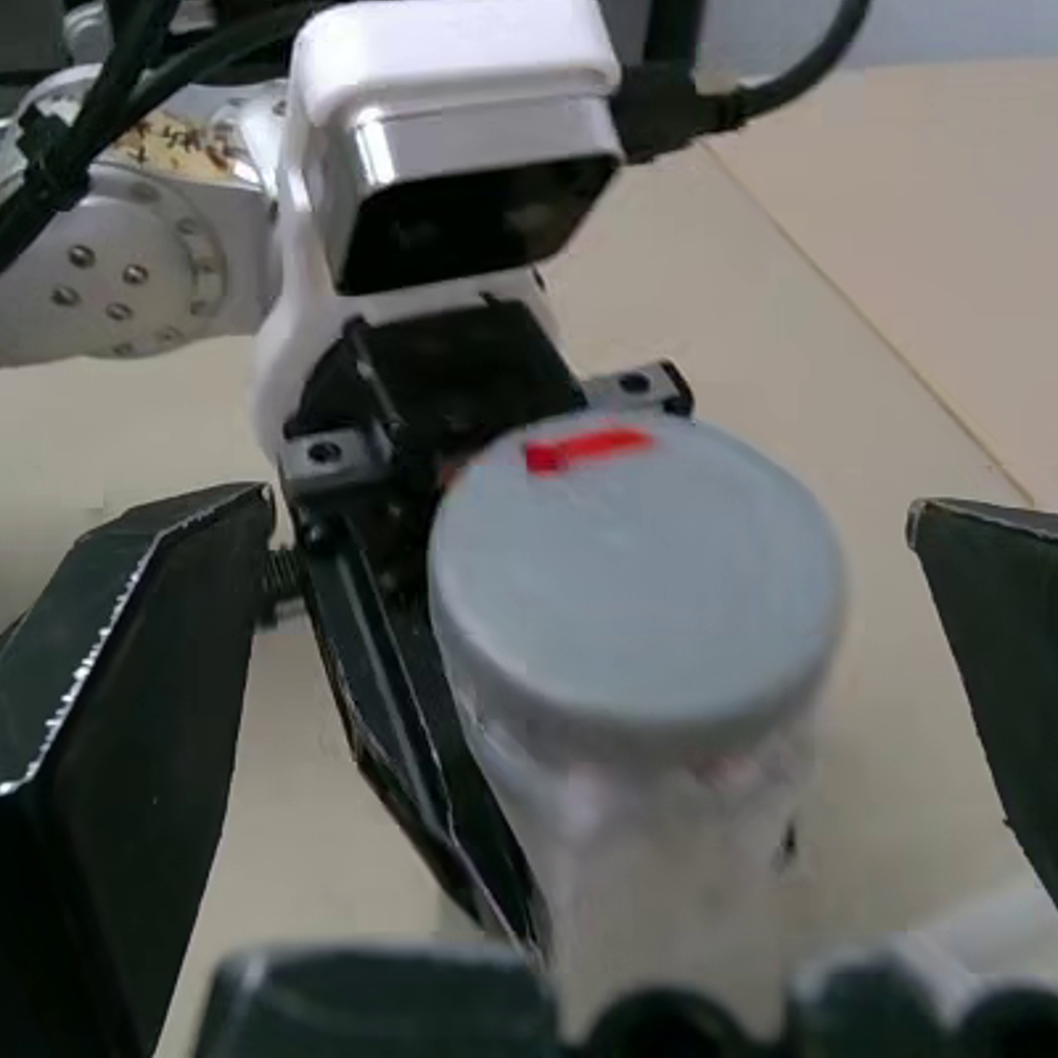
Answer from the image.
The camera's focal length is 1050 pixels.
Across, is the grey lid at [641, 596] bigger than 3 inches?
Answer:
no
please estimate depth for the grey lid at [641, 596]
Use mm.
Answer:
about 105 millimetres
